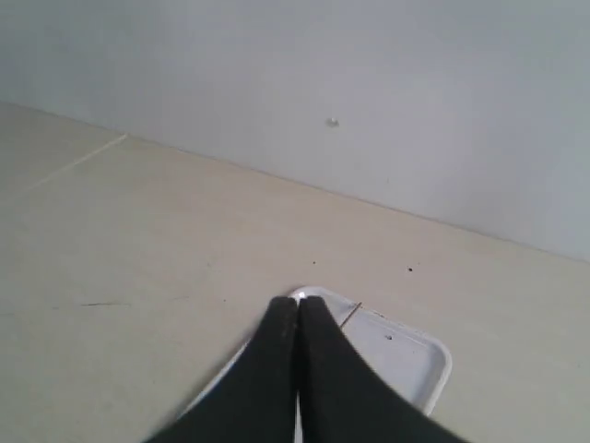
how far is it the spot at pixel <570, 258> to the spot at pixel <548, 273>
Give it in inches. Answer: Estimated: 1.7in.
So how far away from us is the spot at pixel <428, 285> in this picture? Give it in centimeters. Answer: I'd estimate 55.6cm.
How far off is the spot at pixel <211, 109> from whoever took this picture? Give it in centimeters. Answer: The spot at pixel <211, 109> sits about 77.7cm away.
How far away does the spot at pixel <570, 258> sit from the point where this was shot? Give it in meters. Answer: It's roughly 0.578m from the lens.
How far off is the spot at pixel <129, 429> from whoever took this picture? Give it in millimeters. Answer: That's 434mm.
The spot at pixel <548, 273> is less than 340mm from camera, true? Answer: No.
